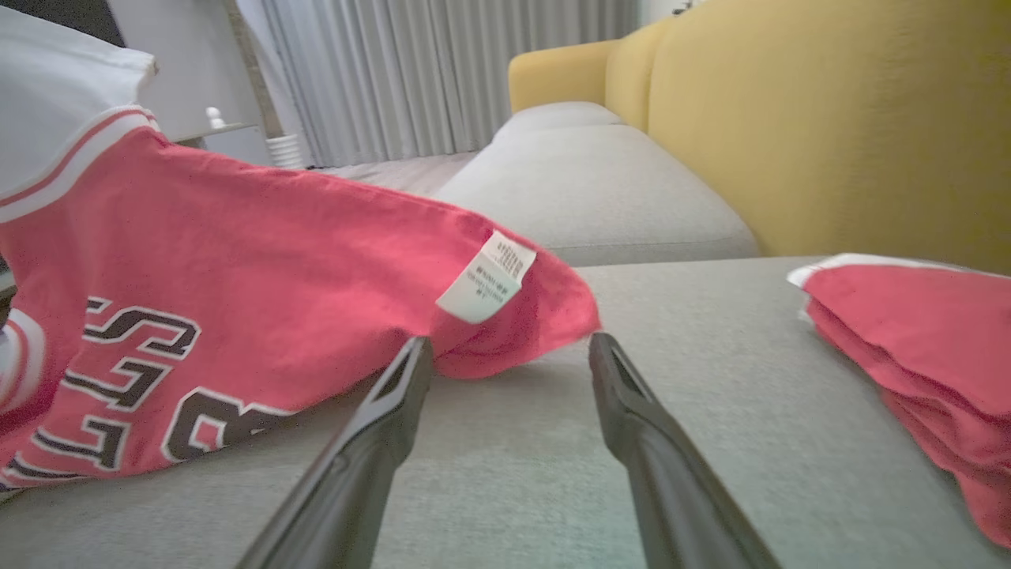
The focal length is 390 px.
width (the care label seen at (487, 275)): 1.0 inches.
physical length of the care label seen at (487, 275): 1.9 inches.
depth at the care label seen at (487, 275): 7.2 inches.
